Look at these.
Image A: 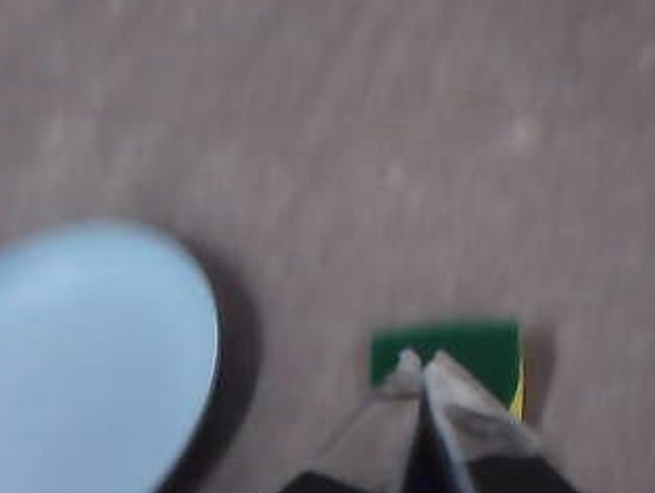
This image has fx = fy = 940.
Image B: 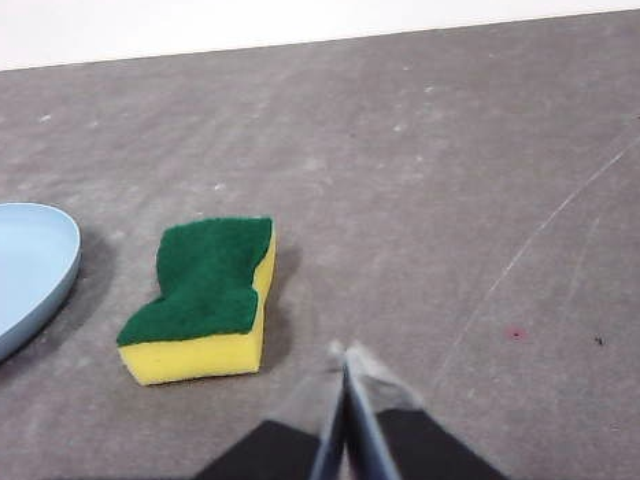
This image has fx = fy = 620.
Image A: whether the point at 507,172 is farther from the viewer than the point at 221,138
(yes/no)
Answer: no
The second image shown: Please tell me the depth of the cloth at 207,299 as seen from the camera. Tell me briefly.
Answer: Its depth is about 30.8 cm.
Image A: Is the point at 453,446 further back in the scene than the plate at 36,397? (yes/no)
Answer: no
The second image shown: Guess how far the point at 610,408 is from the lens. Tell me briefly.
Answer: Roughly 25.3 cm.
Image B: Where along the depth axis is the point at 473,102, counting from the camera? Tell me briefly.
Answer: The camera is 54.0 cm from the point at 473,102.
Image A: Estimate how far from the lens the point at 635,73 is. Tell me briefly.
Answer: 50.9 cm from the camera.
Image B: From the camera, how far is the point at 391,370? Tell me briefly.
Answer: The camera is 29.3 cm from the point at 391,370.
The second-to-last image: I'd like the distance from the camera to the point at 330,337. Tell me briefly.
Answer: That's 47.3 cm.
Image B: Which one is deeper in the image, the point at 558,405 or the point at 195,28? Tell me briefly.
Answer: That's the point at 195,28.
